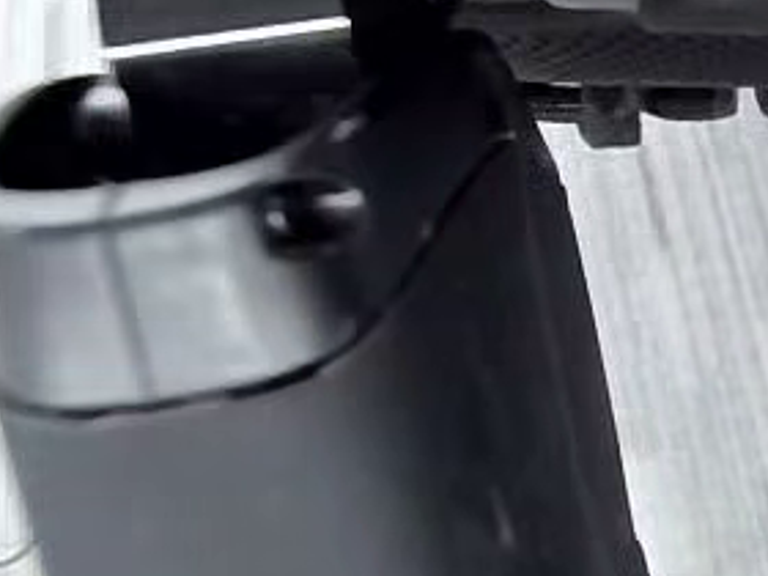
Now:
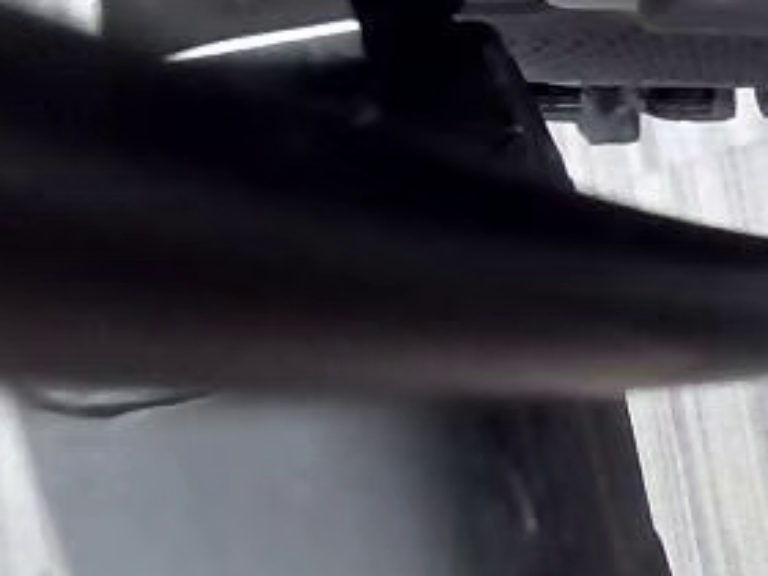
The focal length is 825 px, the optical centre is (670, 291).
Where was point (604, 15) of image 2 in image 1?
on the gripper
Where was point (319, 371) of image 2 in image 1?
moved
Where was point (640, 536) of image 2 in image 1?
on the gripper
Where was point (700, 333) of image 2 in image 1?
moved
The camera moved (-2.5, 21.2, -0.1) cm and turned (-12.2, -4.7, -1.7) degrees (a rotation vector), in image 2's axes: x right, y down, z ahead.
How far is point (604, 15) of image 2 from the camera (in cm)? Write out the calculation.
Same point in image 1: it moves with the camera, so can't triangulate
Estimated depth ≈ 6.7 cm
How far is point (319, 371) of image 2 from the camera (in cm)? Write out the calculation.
Same point in image 1: it moved, so can't triangulate
Estimated depth ≈ 5.2 cm
